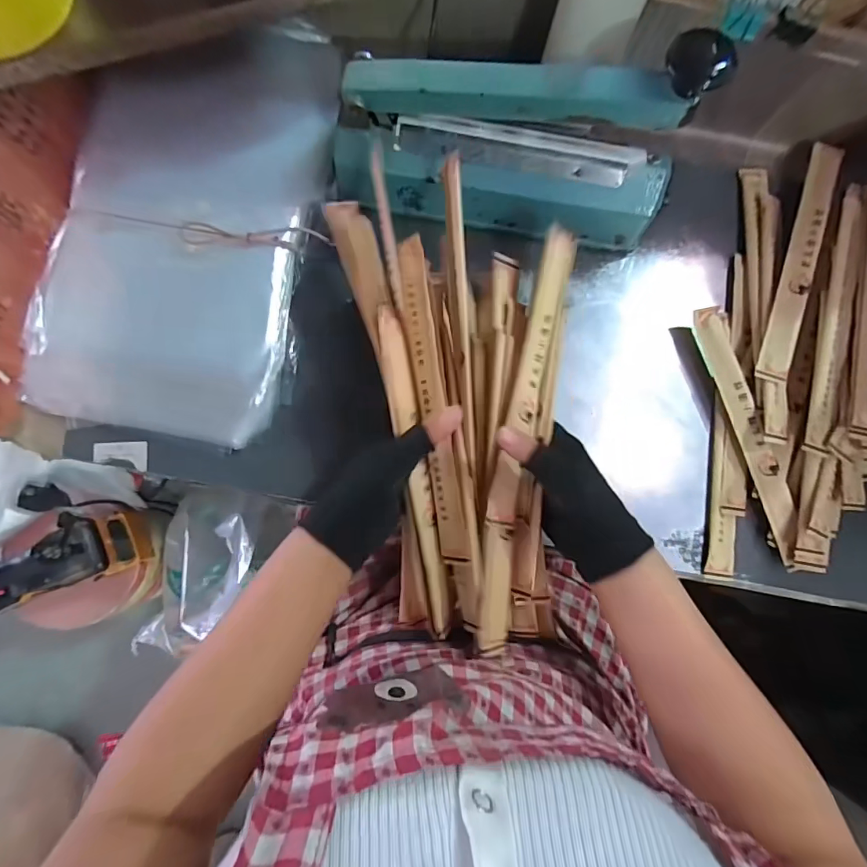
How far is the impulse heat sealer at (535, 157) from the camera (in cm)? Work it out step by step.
Endpoints: (342, 103), (735, 68)
Physical span ≈ 33.7 cm
Span in pixels = √((735 − 342)² + (103 − 68)²) = 395 px
Focal length ≈ 450 px
Distance = focal length × physical span ÷ span in pixels = 450 × 33.7 ÷ 395 = 38.4 cm
